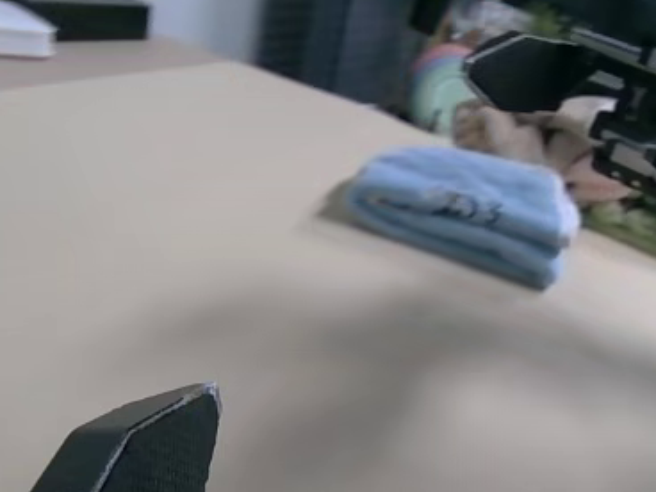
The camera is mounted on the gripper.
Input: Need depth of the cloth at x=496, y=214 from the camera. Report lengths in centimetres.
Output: It's roughly 48 cm from the lens.
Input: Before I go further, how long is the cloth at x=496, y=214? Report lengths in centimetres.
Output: Roughly 16 cm at its longest.
